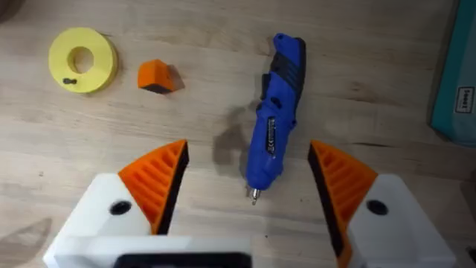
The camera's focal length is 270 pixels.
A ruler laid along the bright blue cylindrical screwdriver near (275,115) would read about eight inches.
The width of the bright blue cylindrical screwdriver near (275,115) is two inches.
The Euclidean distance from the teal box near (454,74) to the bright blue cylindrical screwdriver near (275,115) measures ten inches.
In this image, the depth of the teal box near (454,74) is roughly fourteen inches.
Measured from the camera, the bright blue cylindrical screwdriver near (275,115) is fourteen inches away.
